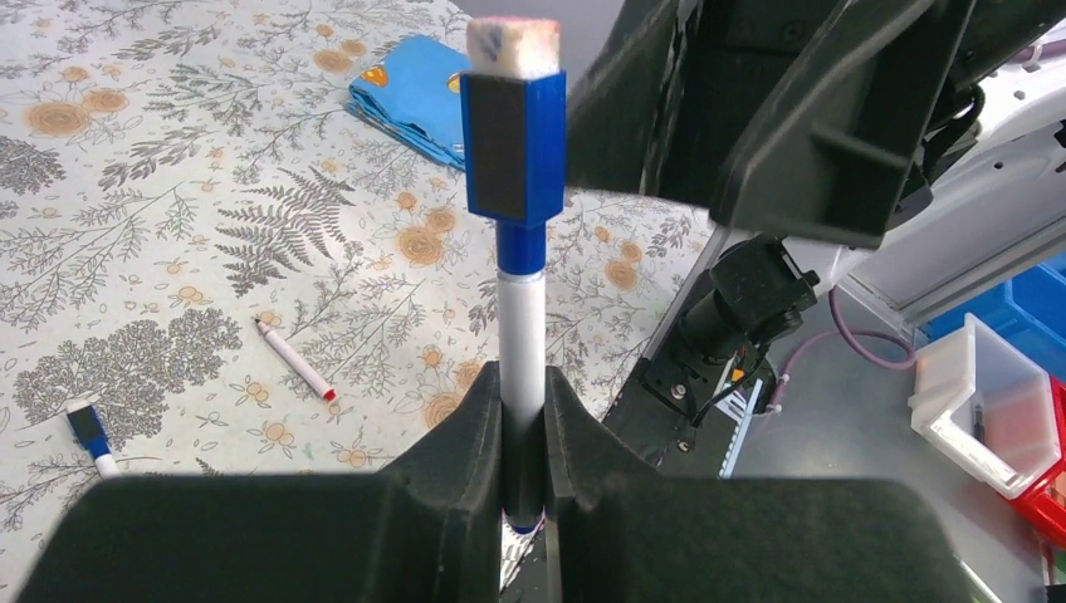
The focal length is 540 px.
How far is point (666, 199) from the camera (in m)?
0.19
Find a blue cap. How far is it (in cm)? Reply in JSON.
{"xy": [91, 434], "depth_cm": 33.3}
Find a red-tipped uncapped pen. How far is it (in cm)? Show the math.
Location: (296, 361)
Opposite edges: (257, 324), (334, 400)
Size in the image = sqrt((334 - 257)**2 + (400 - 324)**2) = 108 px
True size ~ 8.6 cm
Depth = focal length * true size / size in the image = 540 * 8.6 / 108 = 43.0 cm
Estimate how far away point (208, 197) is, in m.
0.46
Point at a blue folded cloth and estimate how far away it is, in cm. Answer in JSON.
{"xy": [415, 94], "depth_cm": 59.8}
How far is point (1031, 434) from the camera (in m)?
0.61
